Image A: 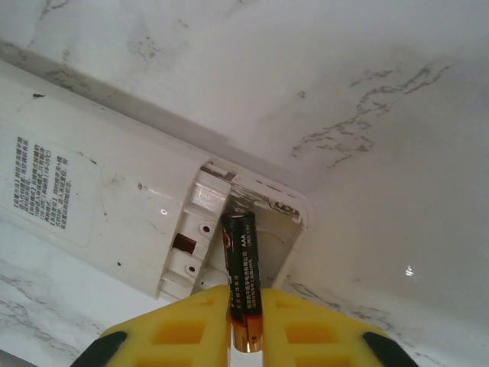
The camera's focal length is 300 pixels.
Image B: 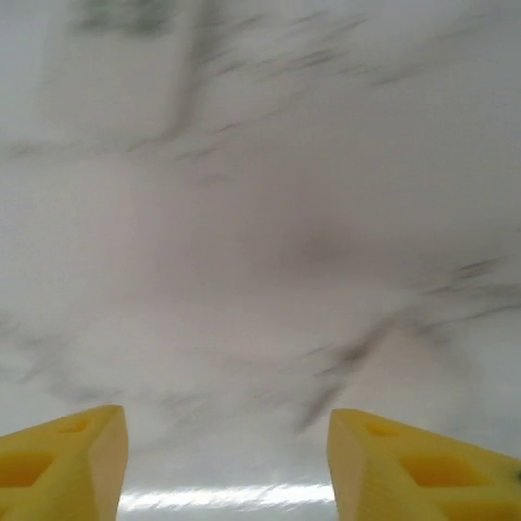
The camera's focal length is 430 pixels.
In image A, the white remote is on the left.
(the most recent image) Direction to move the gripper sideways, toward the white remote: left.
